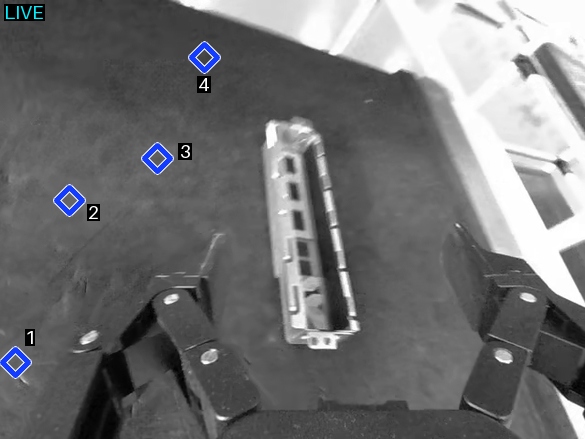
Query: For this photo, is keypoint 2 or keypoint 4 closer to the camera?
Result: keypoint 2
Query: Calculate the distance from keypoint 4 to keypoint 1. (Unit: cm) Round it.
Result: 20
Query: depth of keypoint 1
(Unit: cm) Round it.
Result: 15
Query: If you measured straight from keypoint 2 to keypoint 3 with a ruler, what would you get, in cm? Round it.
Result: 5
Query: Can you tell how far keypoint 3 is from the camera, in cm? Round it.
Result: 22
